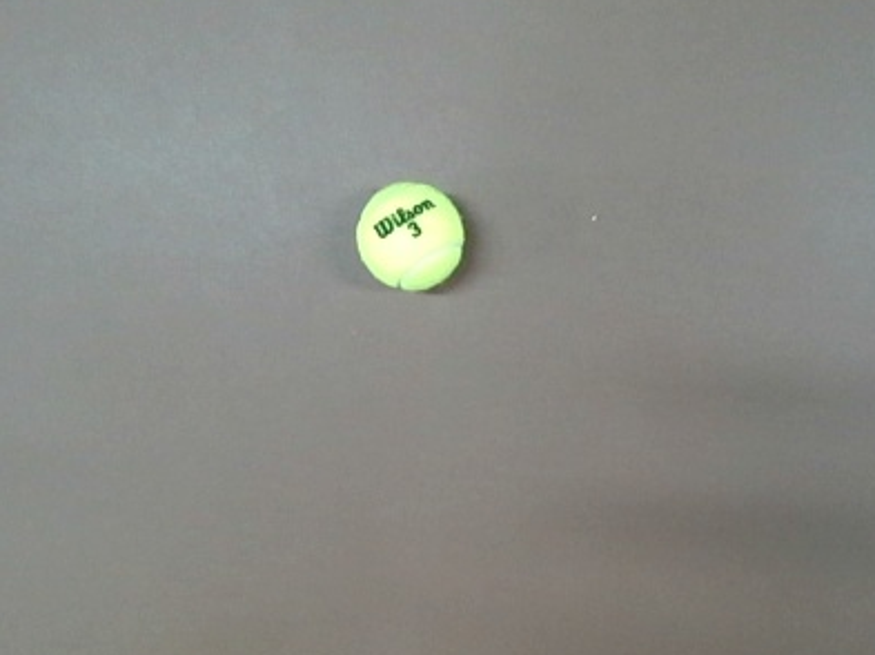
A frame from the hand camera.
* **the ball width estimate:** 0.070 m
